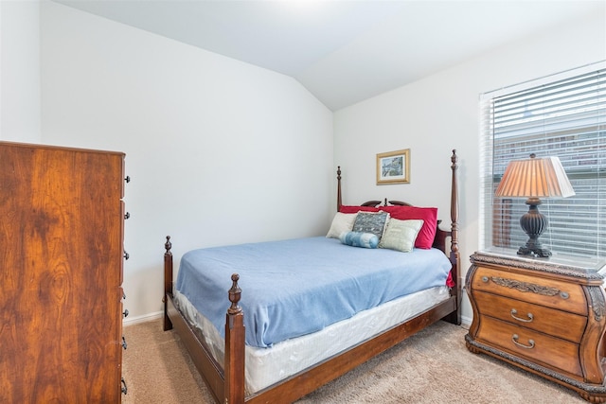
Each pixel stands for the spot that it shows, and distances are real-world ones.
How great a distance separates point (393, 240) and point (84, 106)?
3.03 m

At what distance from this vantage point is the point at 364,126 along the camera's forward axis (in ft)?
12.2

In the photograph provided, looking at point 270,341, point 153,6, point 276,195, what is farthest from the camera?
point 276,195

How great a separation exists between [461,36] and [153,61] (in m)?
2.91

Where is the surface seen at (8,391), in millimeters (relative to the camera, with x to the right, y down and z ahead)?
(-990, 638, 940)

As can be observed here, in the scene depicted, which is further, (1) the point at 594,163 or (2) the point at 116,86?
(2) the point at 116,86

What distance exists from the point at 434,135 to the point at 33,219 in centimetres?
315

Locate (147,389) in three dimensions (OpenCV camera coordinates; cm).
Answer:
(-96, 116, 172)

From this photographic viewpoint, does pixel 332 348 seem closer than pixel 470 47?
Yes

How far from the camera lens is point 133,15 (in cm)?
254

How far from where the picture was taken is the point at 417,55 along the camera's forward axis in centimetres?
280

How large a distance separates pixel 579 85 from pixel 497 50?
696 millimetres

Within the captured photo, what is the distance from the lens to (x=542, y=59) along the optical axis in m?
2.24

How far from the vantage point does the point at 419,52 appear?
9.04 ft

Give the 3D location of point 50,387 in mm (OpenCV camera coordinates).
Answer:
(-912, 670, 1009)

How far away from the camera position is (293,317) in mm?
1437

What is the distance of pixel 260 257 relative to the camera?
2.30 metres

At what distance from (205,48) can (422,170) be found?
8.96ft

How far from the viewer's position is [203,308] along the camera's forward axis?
173cm

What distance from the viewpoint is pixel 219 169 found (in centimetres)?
318

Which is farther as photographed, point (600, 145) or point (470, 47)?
point (470, 47)

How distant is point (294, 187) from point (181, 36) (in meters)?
2.12

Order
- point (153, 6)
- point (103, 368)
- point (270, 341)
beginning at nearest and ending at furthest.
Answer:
point (103, 368) < point (270, 341) < point (153, 6)
